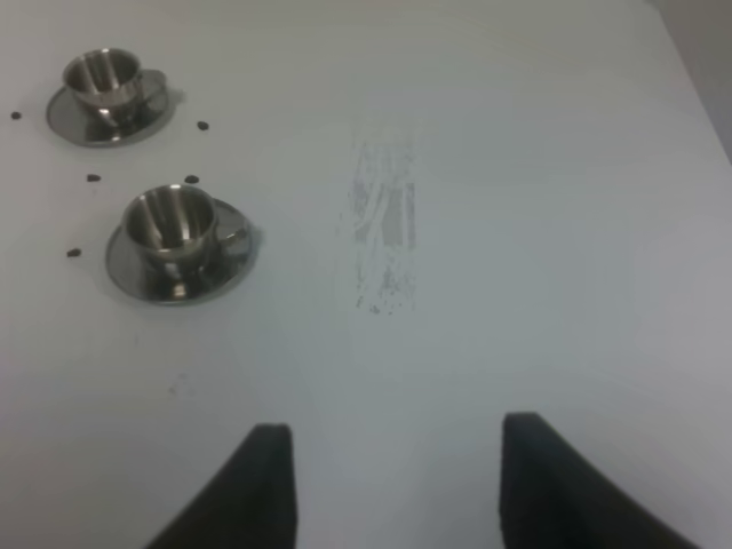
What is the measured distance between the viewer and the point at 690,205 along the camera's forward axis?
1.603ft

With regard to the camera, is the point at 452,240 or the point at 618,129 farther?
the point at 618,129

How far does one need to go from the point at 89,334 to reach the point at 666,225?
0.377 m

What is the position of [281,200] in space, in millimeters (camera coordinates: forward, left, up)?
(486, 61, 52)

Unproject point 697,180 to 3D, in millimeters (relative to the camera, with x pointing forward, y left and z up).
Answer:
(505, -235, 69)

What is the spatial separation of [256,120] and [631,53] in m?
0.327

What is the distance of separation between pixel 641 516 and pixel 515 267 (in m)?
0.372

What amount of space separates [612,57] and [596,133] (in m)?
0.106

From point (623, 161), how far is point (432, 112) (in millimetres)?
148

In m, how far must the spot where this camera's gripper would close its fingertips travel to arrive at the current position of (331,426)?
0.264

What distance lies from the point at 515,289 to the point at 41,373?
28.4 cm

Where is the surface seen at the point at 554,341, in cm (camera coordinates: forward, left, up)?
(41.5, -11.0, -3.9)

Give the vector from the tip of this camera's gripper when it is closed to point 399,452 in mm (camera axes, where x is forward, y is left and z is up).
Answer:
(249, -14, -64)

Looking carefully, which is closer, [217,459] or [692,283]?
[217,459]

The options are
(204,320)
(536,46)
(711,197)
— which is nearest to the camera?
(204,320)

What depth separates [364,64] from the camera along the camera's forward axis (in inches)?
23.21

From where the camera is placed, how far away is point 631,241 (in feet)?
1.528

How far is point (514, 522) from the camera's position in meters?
0.110

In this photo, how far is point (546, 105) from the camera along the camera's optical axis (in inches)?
21.90

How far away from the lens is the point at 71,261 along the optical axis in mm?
448

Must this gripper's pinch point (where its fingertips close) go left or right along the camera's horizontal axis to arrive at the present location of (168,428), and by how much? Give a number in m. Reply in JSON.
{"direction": "left", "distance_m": 0.110}

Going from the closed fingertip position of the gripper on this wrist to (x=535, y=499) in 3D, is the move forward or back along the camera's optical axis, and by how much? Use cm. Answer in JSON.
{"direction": "back", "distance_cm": 2.3}

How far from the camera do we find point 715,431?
37.9cm

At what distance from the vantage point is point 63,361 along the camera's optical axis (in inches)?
15.82

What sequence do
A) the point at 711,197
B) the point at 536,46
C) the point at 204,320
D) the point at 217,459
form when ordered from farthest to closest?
the point at 536,46 → the point at 711,197 → the point at 204,320 → the point at 217,459

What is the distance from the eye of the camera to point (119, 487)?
0.356m

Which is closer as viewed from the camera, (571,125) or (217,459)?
(217,459)
